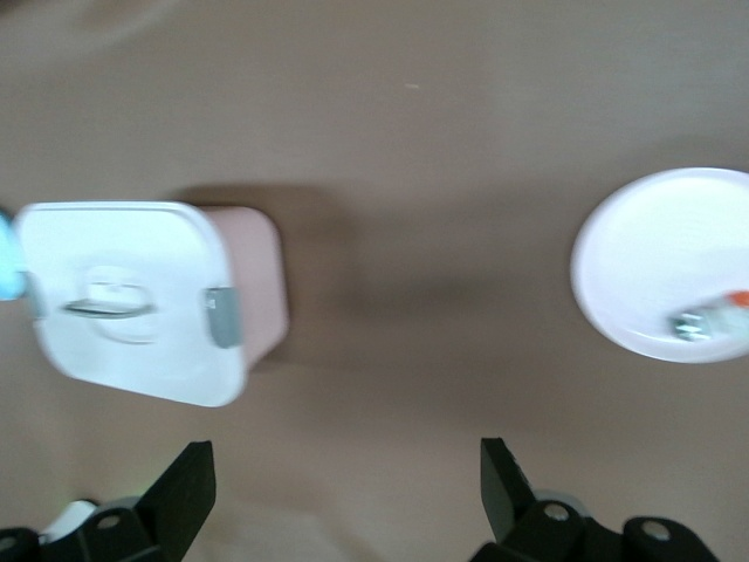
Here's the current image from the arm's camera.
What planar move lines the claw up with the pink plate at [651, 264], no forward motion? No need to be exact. Lining up the fingers on the pink plate at [651, 264] means moving them 11 inches to the right and 2 inches up.
